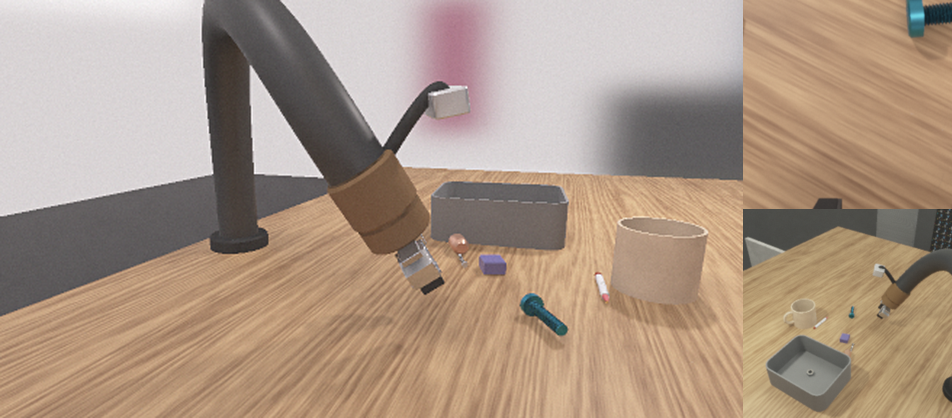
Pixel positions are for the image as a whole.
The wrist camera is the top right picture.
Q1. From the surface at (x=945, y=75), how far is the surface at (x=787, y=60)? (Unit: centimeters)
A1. ~9.1 cm.

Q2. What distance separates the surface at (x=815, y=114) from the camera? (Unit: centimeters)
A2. ~21.0 cm.

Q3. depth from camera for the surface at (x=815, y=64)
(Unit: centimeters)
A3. ~21.6 cm.

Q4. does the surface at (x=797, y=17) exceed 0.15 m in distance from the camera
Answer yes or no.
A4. Yes.

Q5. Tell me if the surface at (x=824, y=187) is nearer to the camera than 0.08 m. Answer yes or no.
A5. No.

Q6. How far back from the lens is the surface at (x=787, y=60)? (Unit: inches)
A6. ~8.6 in.

